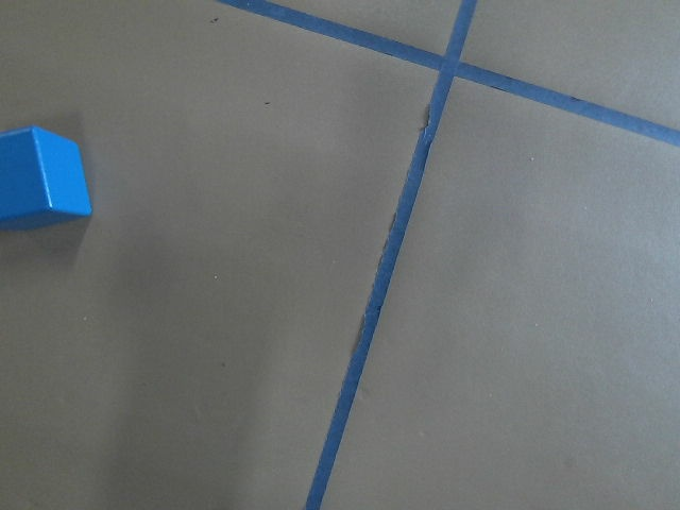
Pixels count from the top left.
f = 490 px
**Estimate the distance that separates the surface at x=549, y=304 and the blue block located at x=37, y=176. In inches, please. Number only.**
12.8

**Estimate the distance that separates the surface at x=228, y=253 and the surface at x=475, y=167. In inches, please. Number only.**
6.9

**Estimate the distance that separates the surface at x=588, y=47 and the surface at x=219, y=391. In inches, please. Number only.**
13.3

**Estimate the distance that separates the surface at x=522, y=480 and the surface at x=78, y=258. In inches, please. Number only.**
13.1

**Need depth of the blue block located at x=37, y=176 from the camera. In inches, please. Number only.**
10.8

